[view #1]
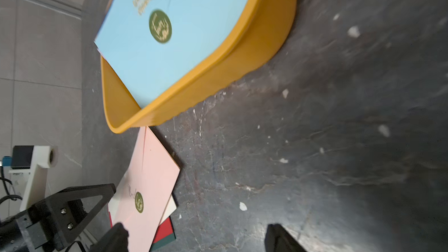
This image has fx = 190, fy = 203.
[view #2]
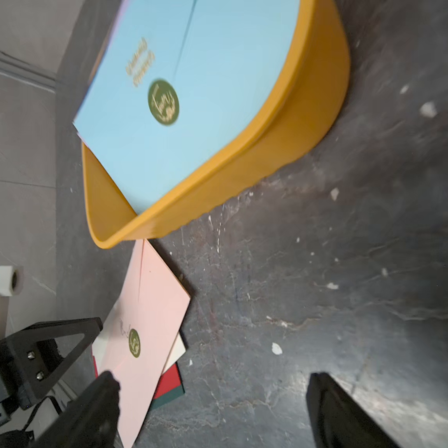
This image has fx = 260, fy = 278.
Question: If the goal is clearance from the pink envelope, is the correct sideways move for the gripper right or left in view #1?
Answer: right

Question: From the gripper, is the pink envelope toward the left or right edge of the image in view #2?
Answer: left

